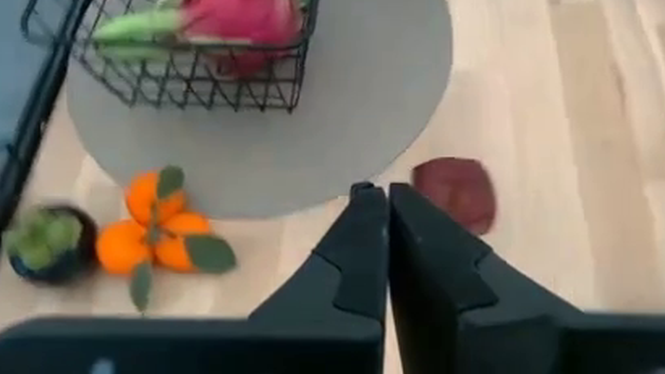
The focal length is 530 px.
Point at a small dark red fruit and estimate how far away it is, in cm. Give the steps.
Pixel: (455, 190)
Endpoints: (428, 160), (495, 213)
Apparent size = √((495 - 428)² + (213 - 160)²) = 85 px
Real size ≈ 5.6 cm
Distance from the camera = focal length × real size / apparent size = 530 × 5.6 / 85 = 34.9 cm
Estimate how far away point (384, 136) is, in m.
0.454
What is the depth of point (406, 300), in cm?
8.0
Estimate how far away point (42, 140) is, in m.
0.483
